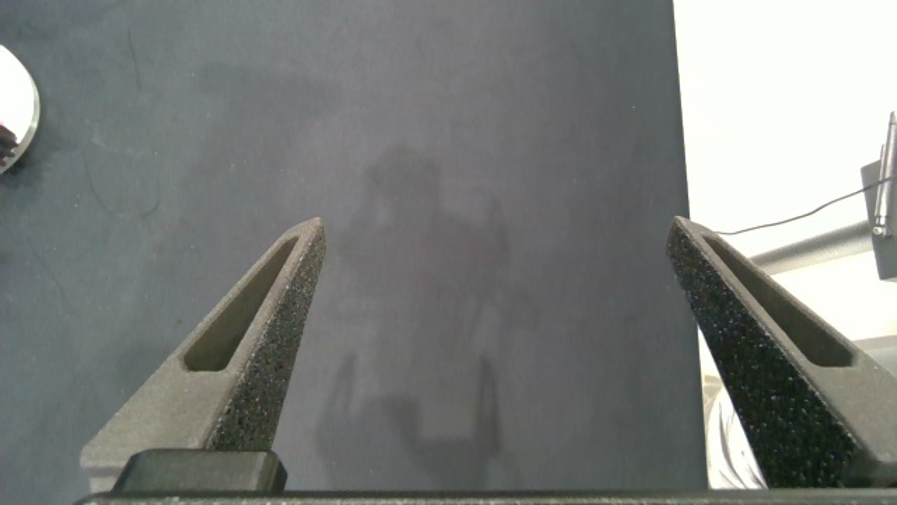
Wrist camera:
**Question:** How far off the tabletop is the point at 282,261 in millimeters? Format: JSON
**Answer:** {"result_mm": 240}

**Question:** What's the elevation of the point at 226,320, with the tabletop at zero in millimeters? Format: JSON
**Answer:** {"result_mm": 253}

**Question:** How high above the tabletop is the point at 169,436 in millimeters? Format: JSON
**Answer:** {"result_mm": 271}

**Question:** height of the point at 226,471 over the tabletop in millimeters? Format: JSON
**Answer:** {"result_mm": 276}

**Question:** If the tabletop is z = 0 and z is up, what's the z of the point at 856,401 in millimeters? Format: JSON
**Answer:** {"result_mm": 289}

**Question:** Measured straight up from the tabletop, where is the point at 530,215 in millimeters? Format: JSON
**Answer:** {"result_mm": 0}

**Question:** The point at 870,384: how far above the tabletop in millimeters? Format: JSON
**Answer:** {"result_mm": 287}

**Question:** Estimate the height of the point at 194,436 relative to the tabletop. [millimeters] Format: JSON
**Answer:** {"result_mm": 271}

